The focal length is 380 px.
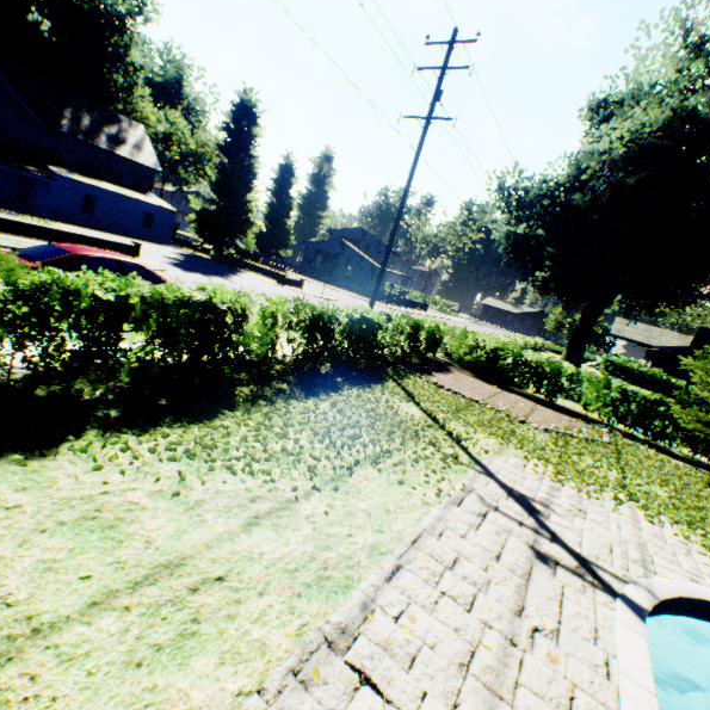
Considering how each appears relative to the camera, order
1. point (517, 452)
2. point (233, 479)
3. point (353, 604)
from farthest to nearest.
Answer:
point (517, 452)
point (233, 479)
point (353, 604)

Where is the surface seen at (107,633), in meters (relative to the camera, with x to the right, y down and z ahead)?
(-1.80, 2.02, 2.81)

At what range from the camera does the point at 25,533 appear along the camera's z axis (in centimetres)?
336

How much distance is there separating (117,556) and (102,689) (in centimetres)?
111

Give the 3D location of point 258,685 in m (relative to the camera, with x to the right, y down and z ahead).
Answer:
(-0.69, 2.37, 2.78)

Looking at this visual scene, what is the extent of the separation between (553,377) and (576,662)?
14.2 meters

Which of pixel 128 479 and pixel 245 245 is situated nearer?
pixel 128 479

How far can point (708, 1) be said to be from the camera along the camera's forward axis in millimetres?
19840

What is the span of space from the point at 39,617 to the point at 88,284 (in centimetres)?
414

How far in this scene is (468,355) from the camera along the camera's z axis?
719 inches

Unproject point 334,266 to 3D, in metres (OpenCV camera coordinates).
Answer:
(-3.00, -13.19, 56.49)

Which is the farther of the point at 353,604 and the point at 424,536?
the point at 424,536

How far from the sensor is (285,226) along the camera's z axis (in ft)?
185

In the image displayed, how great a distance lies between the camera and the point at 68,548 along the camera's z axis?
3.35 meters

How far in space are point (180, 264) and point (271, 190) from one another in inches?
1314

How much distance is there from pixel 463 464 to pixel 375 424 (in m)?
1.92

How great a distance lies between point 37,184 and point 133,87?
21.3 m

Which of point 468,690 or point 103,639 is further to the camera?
point 468,690

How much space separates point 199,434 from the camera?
18.7ft

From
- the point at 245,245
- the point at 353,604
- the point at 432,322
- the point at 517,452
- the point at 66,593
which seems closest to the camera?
the point at 66,593

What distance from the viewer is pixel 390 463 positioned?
6.71 m

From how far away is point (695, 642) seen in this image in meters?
5.77

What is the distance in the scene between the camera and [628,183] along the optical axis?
22.9 meters
